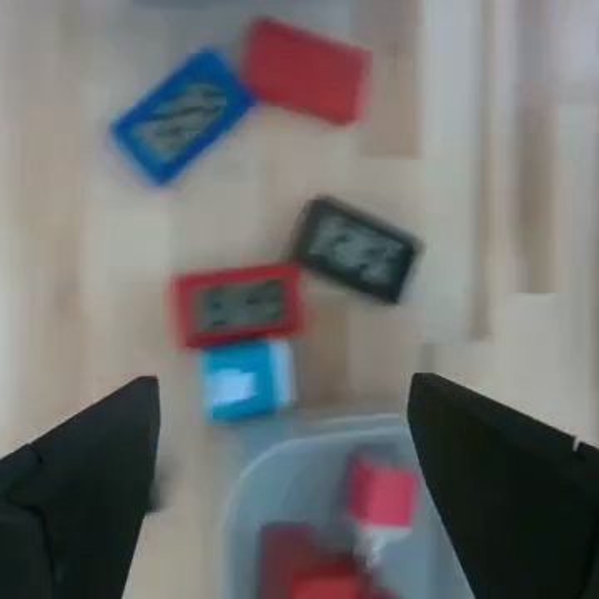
Treating the image as a 2D array with row 0 at the bottom, is the red block at column 303, row 69 in a higher-numbered row than the black clock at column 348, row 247?
A: no B: yes
B
To correct an aim that landed on the blue-faced rectangle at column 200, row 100 when the black clock was the target, which way in the image should it move, left or right?
A: right B: left
A
Sweeping your eyes across the image from left to right, which do you reach first, the black clock or the blue-faced rectangle?
A: the black clock B: the blue-faced rectangle
B
